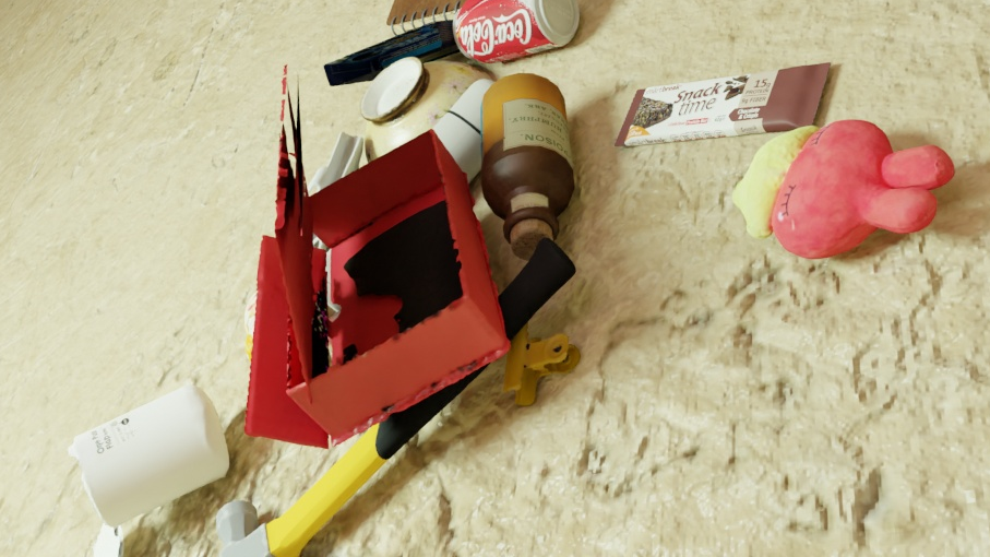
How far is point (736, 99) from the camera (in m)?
0.693
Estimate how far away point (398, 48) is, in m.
0.952
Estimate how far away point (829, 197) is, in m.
0.547
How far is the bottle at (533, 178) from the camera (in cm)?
73.6
